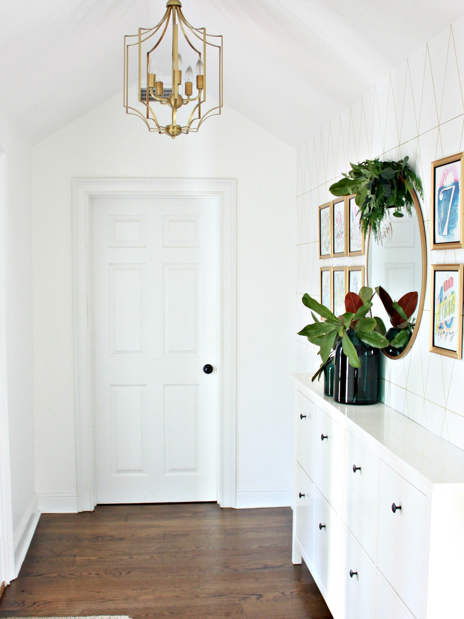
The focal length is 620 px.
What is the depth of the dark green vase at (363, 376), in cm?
254.5
